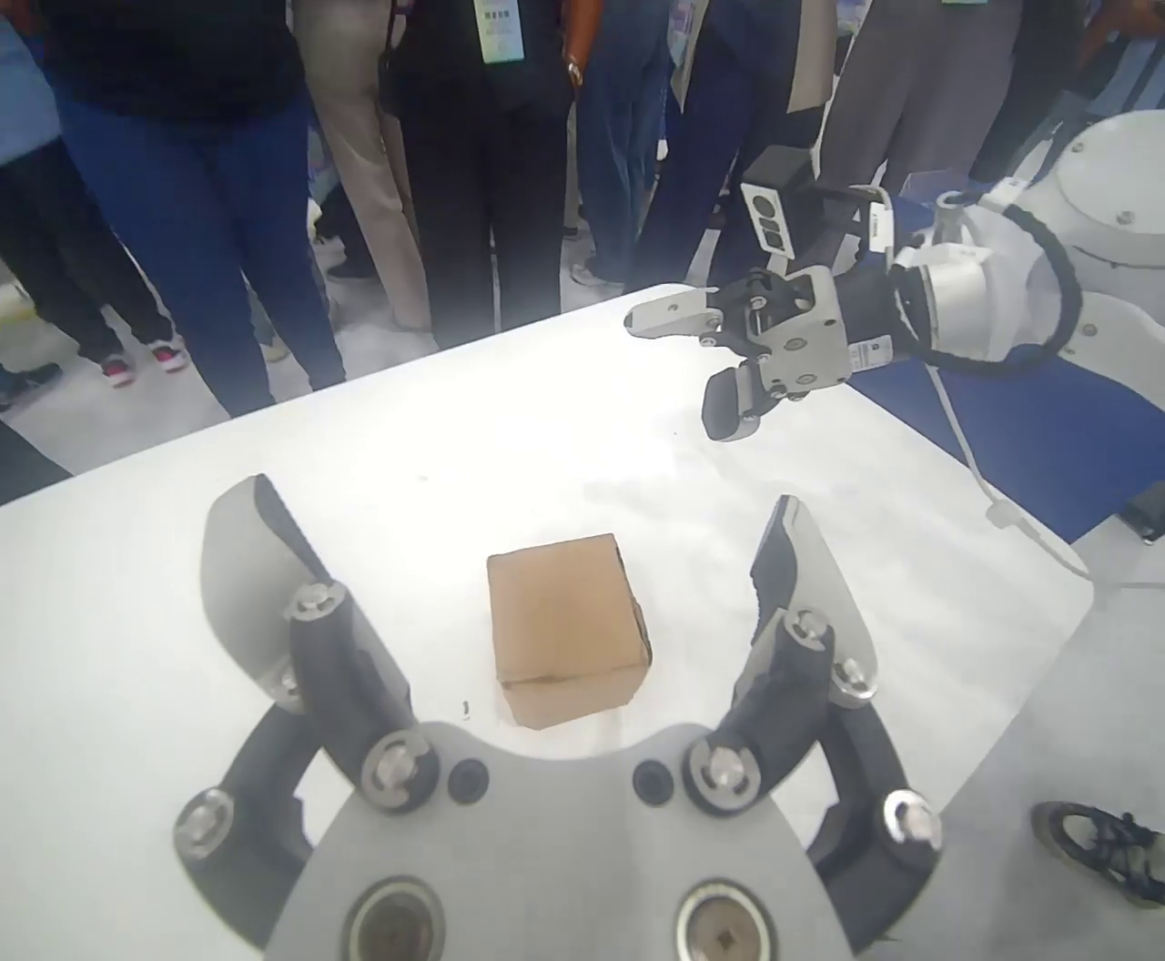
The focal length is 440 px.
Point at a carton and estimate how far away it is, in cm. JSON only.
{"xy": [563, 627], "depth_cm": 23.8}
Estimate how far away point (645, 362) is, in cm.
52.7
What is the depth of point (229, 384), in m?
1.041
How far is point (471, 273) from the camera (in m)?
1.096
